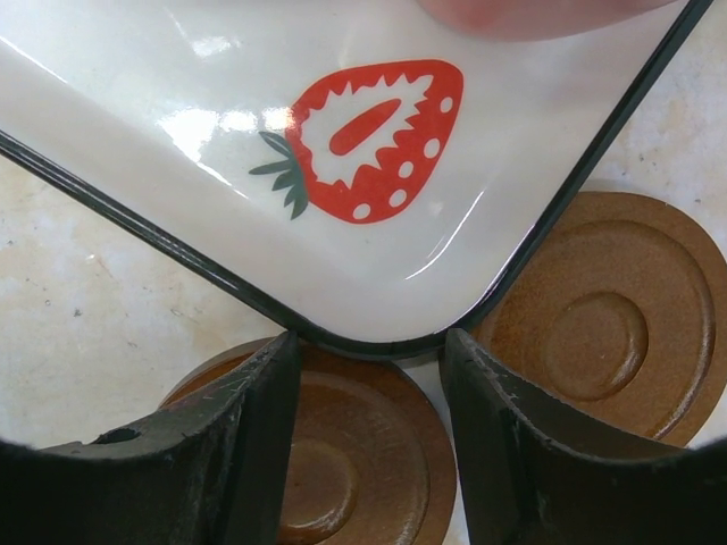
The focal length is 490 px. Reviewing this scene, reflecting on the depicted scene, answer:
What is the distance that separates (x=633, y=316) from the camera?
0.559 ft

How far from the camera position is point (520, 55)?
155 mm

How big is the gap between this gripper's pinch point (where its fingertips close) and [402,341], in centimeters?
2.0

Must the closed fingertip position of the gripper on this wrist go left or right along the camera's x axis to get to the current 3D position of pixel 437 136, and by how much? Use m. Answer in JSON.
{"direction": "right", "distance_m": 0.021}

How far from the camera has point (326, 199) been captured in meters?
0.156

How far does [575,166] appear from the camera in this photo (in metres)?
0.163

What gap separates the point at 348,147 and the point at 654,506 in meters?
0.129

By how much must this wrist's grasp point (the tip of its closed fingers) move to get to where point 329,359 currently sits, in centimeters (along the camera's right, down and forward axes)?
(-1.4, 0.7, 1.4)

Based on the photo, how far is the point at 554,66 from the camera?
15.7 centimetres

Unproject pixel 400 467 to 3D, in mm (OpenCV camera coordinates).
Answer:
(13, 67, 169)

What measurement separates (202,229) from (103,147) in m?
0.036

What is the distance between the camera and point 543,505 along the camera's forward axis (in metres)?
0.065

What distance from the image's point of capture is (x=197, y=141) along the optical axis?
0.148 metres

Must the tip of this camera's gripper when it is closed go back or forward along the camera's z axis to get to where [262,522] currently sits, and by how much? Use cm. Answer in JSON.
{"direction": "back", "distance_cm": 4.6}

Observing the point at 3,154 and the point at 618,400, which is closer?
the point at 3,154

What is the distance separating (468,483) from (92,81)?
0.149 metres

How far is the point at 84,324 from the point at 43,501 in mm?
130

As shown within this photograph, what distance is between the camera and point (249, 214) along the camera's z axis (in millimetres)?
153

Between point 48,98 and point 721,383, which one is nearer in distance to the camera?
point 48,98

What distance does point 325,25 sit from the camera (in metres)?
0.147

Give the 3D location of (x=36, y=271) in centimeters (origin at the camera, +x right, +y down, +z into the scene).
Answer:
(-9.9, 0.0, 15.1)

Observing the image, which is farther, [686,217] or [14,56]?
[686,217]

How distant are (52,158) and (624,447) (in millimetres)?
159

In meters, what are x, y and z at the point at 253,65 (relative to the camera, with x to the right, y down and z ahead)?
(-0.032, -0.061, 0.146)

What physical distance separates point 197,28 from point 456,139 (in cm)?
8.3
